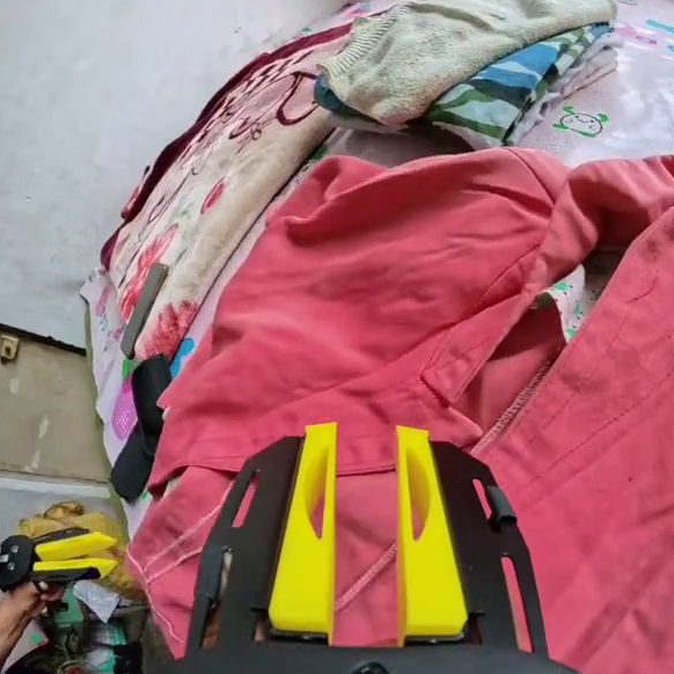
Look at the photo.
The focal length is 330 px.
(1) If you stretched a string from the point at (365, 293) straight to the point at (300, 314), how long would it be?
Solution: roughly 0.077 m
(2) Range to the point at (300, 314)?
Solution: Estimated at 0.358 m.
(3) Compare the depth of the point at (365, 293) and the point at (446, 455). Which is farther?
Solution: The point at (365, 293), I'd say.
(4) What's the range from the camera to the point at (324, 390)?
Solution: 0.319 m, roughly.
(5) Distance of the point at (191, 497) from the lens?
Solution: About 0.319 m from the camera.
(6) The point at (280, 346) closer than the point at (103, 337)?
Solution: yes
